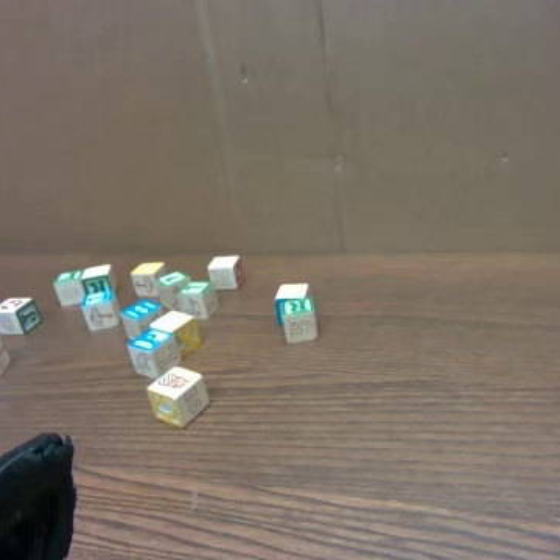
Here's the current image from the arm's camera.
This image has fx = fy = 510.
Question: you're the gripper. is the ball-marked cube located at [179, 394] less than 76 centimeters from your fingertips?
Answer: yes

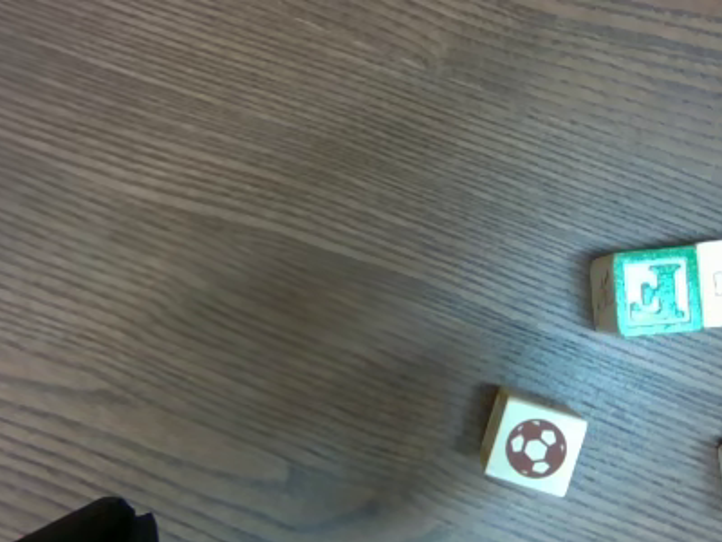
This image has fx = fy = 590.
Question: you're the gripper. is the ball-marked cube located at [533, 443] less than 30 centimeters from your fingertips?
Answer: yes

